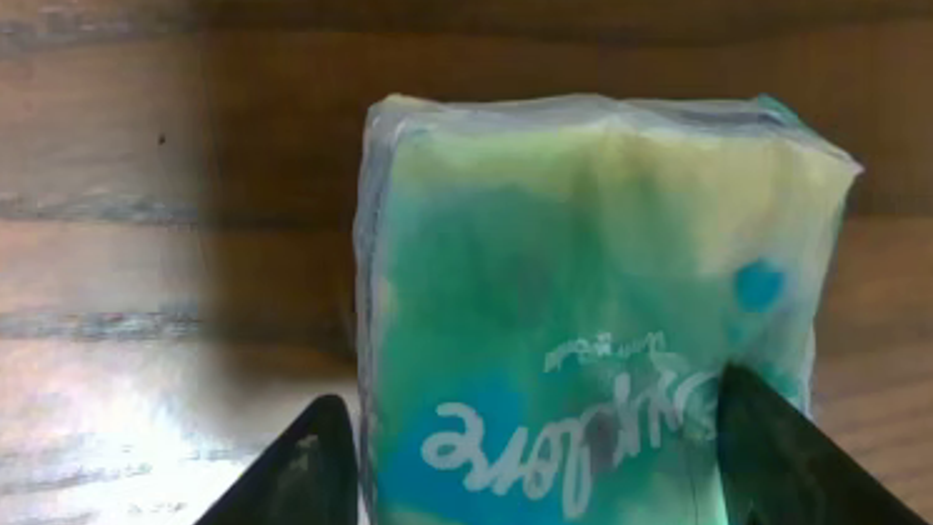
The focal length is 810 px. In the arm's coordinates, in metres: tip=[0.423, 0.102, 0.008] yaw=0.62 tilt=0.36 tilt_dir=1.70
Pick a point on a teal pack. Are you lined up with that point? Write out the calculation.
Teal pack: pixel (599, 233)
Spot straight below the gripper: (508, 457)
Error right in the picture ≈ 0.008 m
Error up in the picture ≈ 0.029 m
Picture right, in the arm's axes = (cos(yaw), sin(yaw)) = (cos(0.62), sin(0.62)) = (0.814, 0.581)
Picture up, in the arm's axes = (-sin(yaw), cos(yaw)) = (-0.581, 0.814)
Move = error right * picture right + error up * picture up = 0.008 * (0.814, 0.581) + 0.029 * (-0.581, 0.814) = (-0.010, 0.028) m
Goal = tip + move = (0.423, 0.102) + (-0.010, 0.028) = (0.413, 0.130) m
Distance to move = sqrt((-0.010)^2 + 0.028^2) = 0.030 m
Lined up (within 0.02 m)? 0.030 >= 0.02, so no
